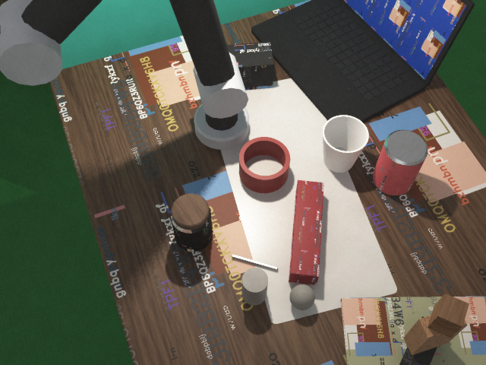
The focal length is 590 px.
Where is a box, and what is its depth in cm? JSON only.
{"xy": [307, 233], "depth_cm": 99.5}
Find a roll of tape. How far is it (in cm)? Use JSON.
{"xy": [268, 150], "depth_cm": 110.5}
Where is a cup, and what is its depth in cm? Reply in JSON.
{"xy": [345, 140], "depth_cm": 110.9}
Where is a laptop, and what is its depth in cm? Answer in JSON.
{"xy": [363, 49], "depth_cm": 124.7}
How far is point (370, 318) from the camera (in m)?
0.948
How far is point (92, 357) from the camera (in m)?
1.755
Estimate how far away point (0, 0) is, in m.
1.983
